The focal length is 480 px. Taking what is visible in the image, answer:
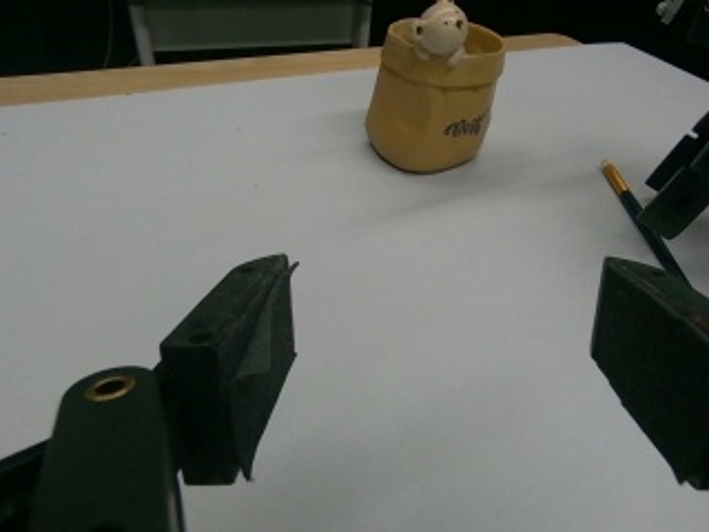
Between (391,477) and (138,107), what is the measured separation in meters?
0.312

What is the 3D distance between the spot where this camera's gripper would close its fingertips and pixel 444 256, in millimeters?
154

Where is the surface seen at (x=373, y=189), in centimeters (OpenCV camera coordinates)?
(1.3, -4.8, 30.4)

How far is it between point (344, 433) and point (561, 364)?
10.5cm

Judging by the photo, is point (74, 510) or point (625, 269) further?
point (625, 269)

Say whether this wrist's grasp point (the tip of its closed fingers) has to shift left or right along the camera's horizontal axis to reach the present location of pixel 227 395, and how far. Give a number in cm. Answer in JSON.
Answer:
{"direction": "left", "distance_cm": 3.8}

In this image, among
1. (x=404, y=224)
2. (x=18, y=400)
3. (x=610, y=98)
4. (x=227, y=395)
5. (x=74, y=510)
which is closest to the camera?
(x=74, y=510)

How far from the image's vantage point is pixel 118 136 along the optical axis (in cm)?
32.4

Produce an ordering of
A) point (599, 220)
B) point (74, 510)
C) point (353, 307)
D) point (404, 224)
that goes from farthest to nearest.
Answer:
point (599, 220) → point (404, 224) → point (353, 307) → point (74, 510)

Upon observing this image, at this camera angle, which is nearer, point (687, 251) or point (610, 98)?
point (687, 251)

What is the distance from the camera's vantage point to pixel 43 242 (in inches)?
9.67

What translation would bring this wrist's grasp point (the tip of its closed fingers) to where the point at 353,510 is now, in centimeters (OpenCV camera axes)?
(-2.0, 7.5, 4.9)

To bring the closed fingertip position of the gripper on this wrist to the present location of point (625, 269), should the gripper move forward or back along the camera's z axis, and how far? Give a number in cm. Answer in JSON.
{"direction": "back", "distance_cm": 2.5}

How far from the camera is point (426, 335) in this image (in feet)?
0.721

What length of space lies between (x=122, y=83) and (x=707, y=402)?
0.467 metres

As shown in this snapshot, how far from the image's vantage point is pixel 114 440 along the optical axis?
59mm

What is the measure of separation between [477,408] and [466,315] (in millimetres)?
51

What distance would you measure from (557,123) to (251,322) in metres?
0.399

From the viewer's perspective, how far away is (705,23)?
227 mm

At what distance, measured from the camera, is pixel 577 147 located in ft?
1.218

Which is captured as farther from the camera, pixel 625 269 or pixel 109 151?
pixel 109 151

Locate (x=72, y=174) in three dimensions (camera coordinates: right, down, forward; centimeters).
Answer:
(-16.1, -5.3, 29.0)

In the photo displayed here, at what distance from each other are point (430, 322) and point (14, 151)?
265mm

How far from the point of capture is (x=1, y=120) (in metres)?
0.327

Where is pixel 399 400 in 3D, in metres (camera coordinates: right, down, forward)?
(0.019, 0.054, 0.194)

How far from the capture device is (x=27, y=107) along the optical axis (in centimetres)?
34.4

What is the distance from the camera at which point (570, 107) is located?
0.429 metres
